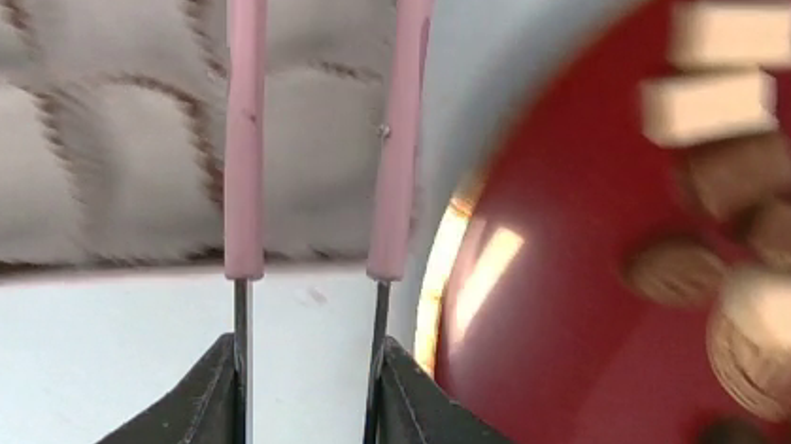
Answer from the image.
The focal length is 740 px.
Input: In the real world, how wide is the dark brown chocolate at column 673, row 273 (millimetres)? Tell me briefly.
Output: Probably around 34 mm.
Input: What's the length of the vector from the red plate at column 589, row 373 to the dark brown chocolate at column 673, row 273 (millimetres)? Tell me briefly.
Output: Estimated: 49 mm.
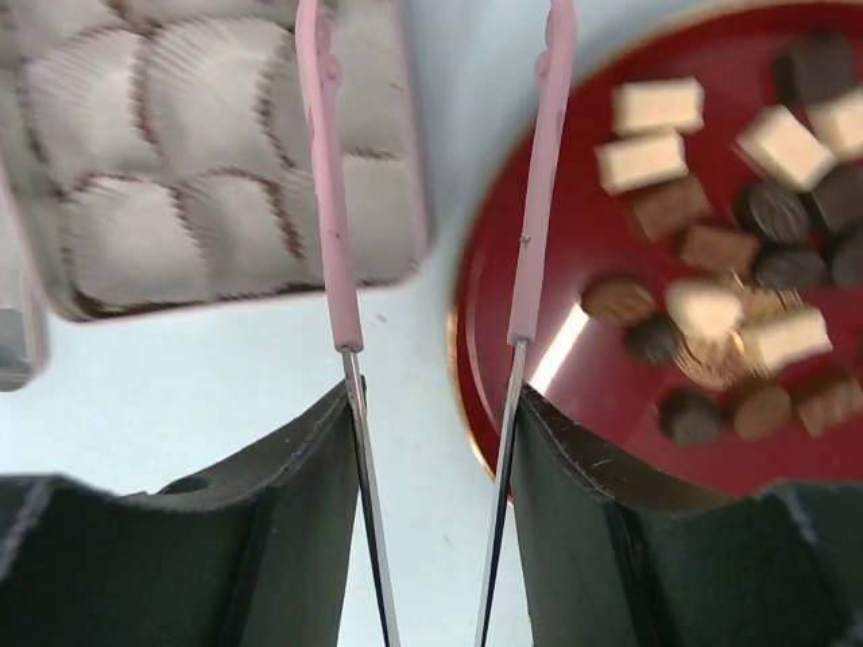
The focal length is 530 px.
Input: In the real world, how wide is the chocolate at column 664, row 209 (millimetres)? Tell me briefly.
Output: Probably around 23 mm.
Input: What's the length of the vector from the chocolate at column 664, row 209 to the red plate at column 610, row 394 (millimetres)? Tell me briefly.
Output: Estimated: 103 mm.
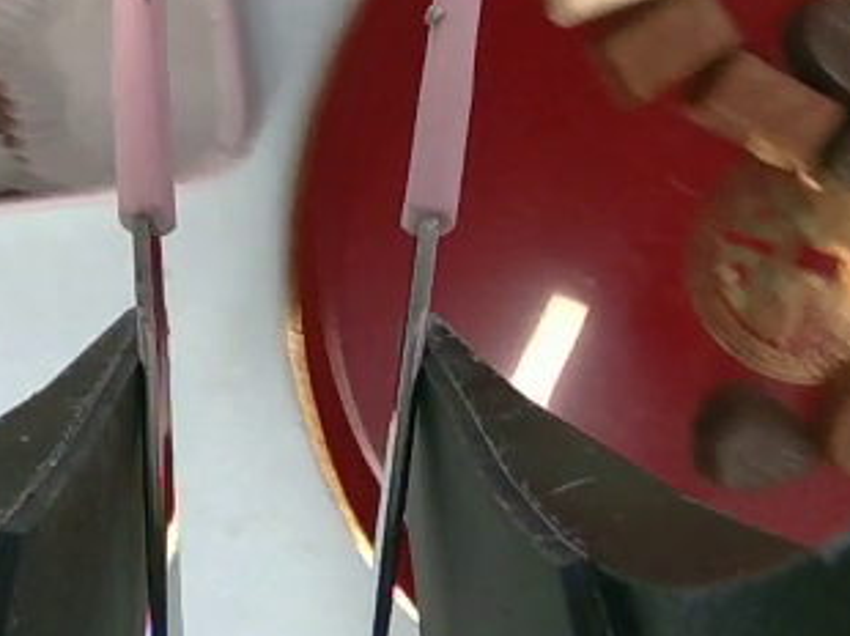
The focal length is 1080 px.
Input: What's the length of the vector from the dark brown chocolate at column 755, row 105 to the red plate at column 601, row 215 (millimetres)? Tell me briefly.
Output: Estimated: 51 mm.
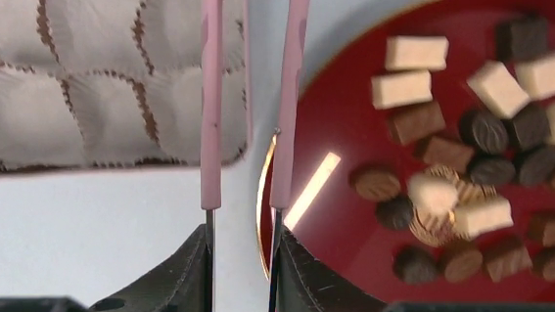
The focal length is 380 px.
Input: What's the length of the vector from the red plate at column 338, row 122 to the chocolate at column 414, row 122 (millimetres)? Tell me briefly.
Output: Estimated: 51 mm.
